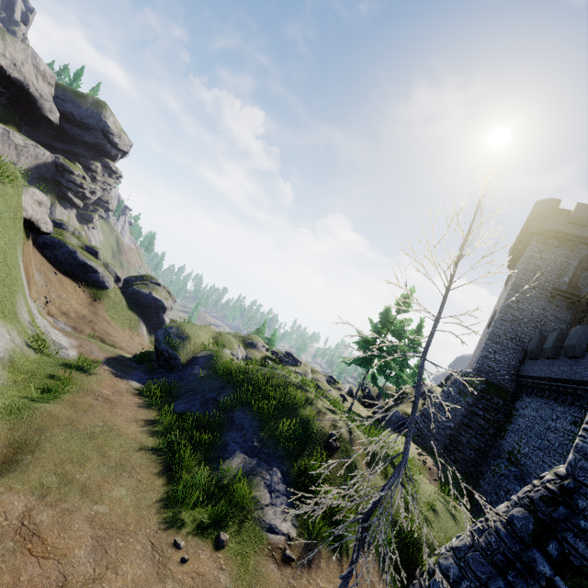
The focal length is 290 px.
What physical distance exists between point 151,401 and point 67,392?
3.07m

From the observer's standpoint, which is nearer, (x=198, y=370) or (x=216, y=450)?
(x=216, y=450)

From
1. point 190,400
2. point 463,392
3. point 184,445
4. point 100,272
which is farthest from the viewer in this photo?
point 100,272

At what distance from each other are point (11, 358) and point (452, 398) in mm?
28716

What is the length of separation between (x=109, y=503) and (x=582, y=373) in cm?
2127

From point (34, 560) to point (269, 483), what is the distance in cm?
547

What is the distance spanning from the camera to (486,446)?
23875mm

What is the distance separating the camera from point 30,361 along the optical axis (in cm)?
1165

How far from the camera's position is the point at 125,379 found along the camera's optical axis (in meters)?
14.6

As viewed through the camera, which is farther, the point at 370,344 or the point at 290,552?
the point at 370,344

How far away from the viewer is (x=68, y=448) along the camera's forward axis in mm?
7980

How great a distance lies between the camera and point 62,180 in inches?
2243

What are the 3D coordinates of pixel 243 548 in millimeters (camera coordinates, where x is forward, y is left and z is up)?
(6930, 1202, -6009)

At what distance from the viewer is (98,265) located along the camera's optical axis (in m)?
27.6

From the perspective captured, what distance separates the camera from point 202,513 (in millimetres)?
7648

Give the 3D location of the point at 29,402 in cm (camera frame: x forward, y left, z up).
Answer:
(934, 839, -346)

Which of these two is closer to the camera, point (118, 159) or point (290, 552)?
point (290, 552)

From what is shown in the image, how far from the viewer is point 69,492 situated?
6613mm

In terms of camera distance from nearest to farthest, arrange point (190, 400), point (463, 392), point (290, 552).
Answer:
point (290, 552) → point (190, 400) → point (463, 392)

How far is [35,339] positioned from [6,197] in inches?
280

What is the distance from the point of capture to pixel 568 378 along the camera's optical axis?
16.5 metres

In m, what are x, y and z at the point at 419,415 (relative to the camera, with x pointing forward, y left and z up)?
(26.22, -11.18, -10.86)

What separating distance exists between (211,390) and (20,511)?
320 inches
